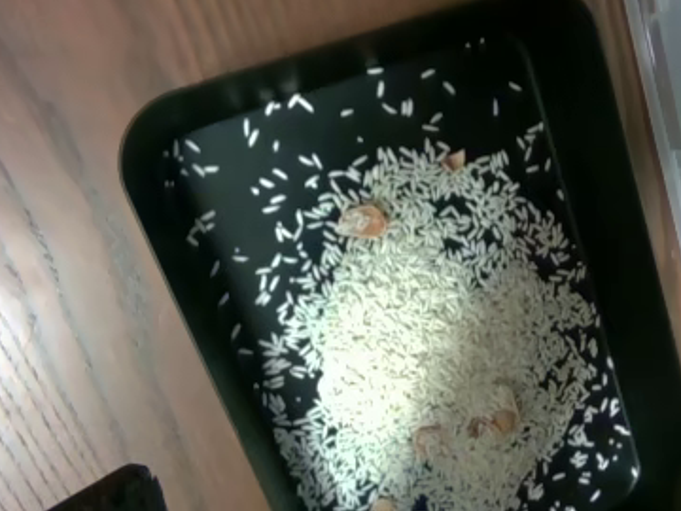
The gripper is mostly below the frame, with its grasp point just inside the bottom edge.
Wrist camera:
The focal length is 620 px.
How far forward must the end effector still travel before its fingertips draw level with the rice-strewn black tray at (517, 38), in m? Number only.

0.22

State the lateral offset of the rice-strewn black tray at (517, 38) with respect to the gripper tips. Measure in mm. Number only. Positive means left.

-46

